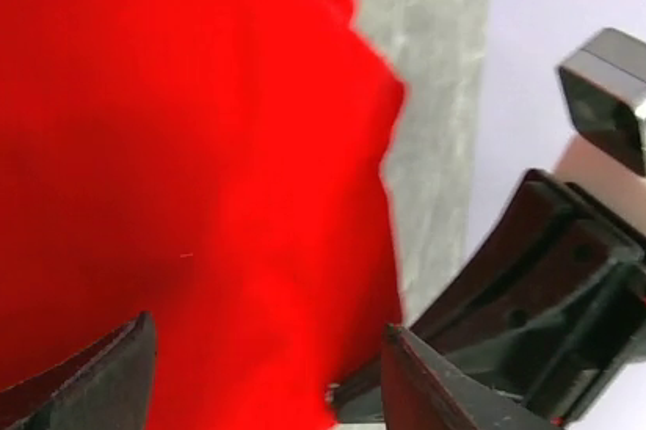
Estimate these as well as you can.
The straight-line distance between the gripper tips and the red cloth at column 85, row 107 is 74 millimeters.
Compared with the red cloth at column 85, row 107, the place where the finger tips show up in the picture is lower.
